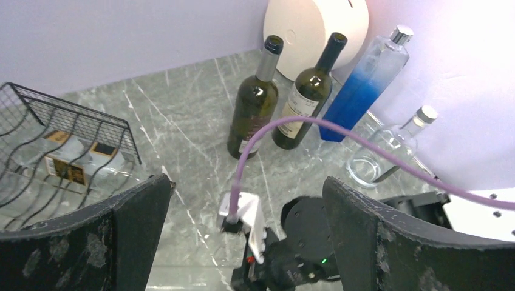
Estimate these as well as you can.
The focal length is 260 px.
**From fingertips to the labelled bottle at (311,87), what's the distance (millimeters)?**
383

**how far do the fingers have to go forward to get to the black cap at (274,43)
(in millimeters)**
279

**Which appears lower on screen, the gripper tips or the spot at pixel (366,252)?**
The spot at pixel (366,252).

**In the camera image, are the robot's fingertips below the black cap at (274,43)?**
Yes.

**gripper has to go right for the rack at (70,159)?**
No.

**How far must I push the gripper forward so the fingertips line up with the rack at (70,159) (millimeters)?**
174

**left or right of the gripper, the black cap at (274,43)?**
right

